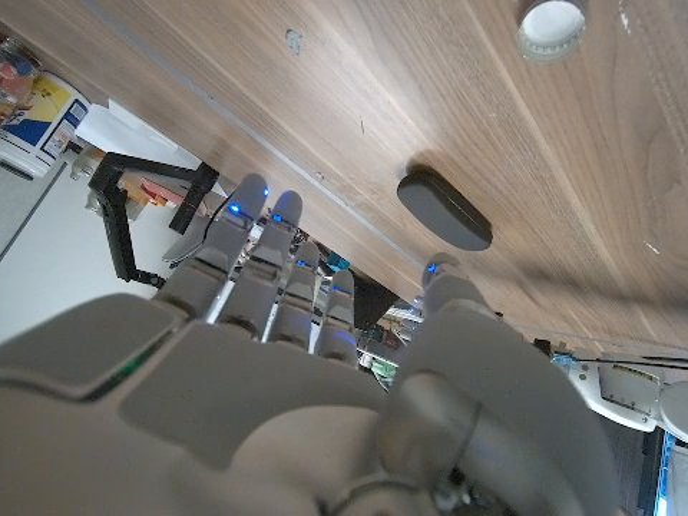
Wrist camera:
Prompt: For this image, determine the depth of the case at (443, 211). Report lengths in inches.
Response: 16.0 inches.

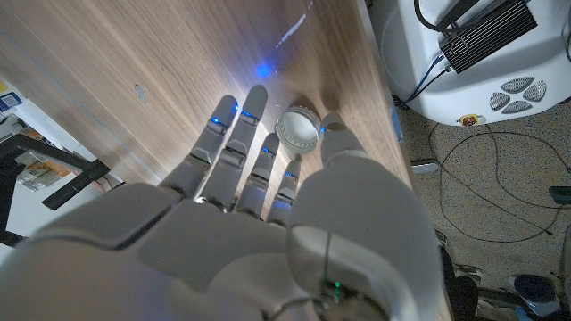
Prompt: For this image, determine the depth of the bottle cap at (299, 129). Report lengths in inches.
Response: 6.6 inches.

